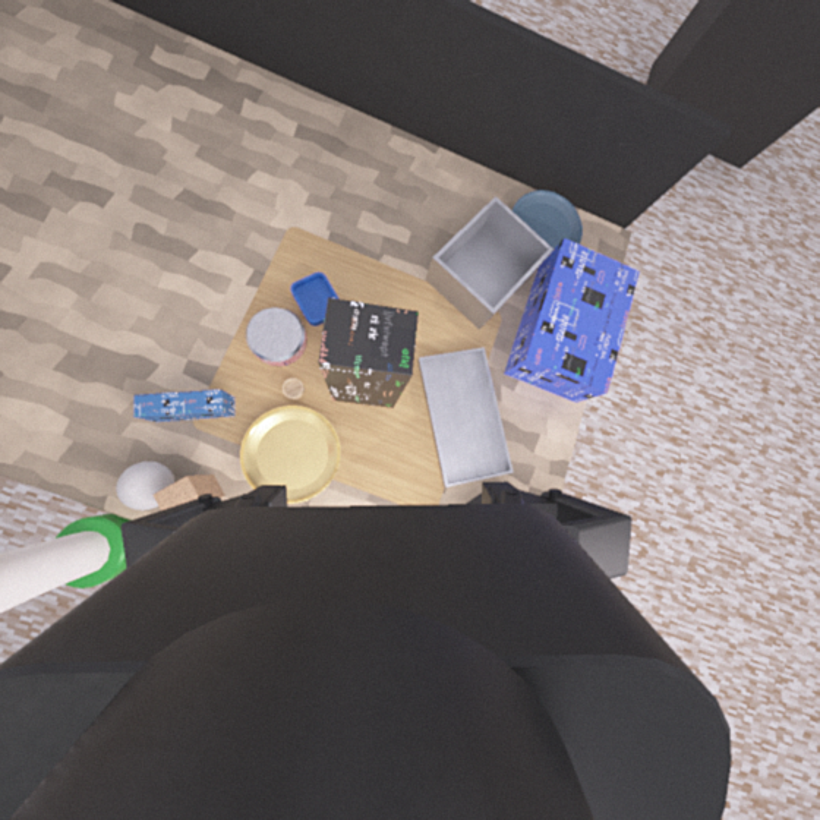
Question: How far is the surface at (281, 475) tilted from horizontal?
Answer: 0°

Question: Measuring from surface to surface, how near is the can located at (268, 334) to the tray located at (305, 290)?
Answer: 0.010m

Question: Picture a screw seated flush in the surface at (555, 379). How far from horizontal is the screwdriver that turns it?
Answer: 1°

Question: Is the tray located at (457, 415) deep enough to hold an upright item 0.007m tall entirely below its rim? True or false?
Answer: true

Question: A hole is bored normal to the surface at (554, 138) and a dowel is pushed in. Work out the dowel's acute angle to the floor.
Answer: 0°

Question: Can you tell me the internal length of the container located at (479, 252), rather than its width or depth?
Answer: 0.144m

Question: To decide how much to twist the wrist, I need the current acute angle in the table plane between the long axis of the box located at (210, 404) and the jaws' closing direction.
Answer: 5°

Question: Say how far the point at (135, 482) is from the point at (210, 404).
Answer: 0.129m

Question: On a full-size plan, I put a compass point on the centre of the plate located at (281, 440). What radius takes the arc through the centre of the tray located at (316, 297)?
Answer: 0.247m

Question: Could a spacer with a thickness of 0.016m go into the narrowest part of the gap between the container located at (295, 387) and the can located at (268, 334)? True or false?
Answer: true

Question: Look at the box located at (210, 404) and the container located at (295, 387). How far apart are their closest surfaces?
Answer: 0.072m

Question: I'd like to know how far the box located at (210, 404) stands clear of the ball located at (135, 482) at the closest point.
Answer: 0.058m

